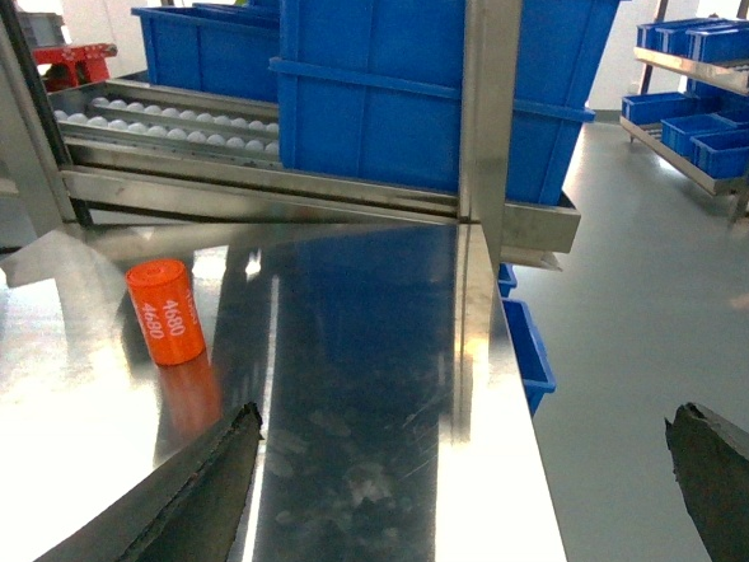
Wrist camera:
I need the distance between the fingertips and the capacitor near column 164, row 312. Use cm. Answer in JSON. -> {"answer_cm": 38.6}
